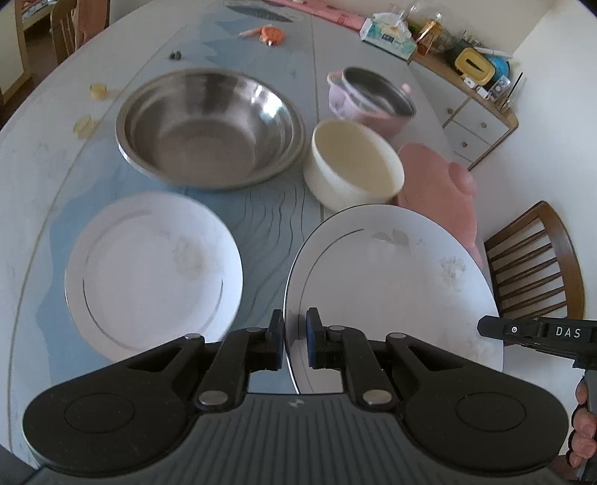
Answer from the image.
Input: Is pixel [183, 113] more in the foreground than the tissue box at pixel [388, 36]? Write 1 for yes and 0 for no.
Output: 1
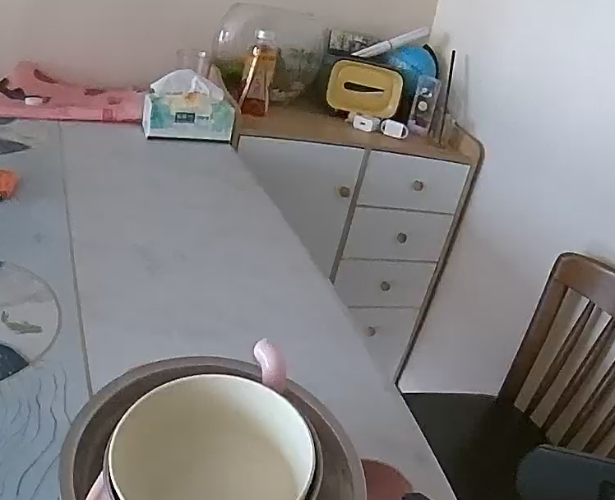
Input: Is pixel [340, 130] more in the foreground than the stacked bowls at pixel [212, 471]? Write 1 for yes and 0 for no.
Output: 0
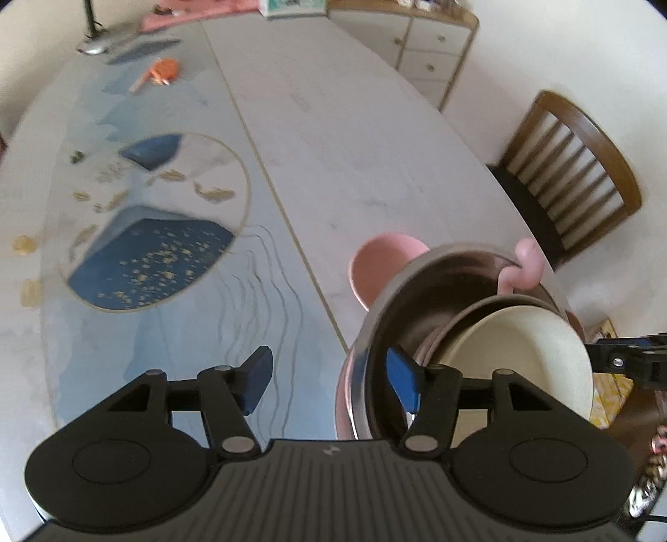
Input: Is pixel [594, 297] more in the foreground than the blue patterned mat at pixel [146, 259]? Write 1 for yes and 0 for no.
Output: 0
